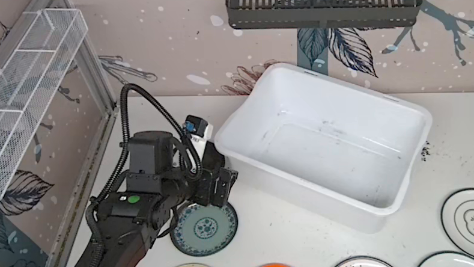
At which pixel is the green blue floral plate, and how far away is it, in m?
(197, 230), 0.975 m
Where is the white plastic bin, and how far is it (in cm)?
(340, 148), 112.8 cm
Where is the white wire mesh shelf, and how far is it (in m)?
(23, 73), 0.854 m
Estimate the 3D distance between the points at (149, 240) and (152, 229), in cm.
1.7
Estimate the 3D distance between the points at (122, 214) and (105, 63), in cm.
73.9
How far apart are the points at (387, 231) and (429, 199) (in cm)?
14.0
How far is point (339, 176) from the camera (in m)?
1.091
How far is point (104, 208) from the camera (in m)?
0.581
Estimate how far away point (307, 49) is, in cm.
116.1
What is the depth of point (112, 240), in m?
0.531
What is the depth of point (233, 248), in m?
0.953
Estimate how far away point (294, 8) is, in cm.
106.6
